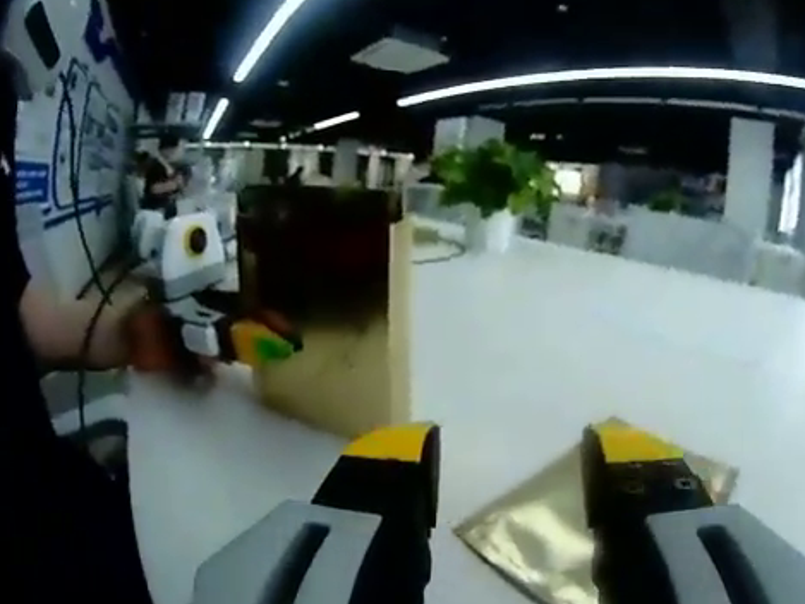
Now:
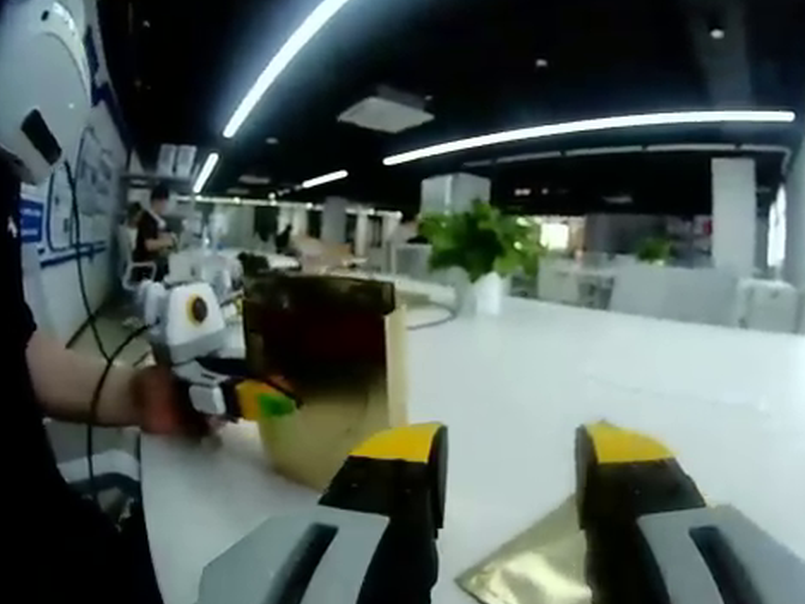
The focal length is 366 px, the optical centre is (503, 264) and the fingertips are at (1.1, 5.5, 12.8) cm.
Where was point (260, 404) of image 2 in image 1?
[255, 346]
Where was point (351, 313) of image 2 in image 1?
[353, 219]
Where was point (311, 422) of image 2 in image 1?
[308, 354]
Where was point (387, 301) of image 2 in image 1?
[392, 210]
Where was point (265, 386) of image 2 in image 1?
[262, 328]
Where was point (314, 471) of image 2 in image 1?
[310, 401]
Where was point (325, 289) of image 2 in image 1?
[325, 195]
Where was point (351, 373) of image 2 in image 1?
[350, 306]
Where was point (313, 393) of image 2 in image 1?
[311, 324]
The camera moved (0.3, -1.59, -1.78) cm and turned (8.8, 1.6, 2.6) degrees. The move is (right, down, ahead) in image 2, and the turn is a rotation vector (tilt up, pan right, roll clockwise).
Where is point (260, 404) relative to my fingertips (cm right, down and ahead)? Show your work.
Match in image 1: (255, 346)
Lens distortion: too large to triangulate
Estimated depth ≈ 20.0 cm
Right of the camera ≈ -17.1 cm
Down from the camera ≈ 9.8 cm
Offset = (right, down, depth) - fingertips = (-17.1, 9.8, 20.0) - (1.1, 5.5, 12.8) = (-18.2, 4.3, 7.2) cm
Between the fingers? no
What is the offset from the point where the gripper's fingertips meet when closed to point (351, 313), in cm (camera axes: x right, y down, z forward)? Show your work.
Match in image 1: (353, 219)
Lens distortion: too large to triangulate
Estimated depth ≈ 20.9 cm
Right of the camera ≈ -9.4 cm
Down from the camera ≈ 3.0 cm
Offset = (right, down, depth) - fingertips = (-9.4, 3.0, 20.9) - (1.1, 5.5, 12.8) = (-10.5, -2.5, 8.1) cm
Between the fingers? no
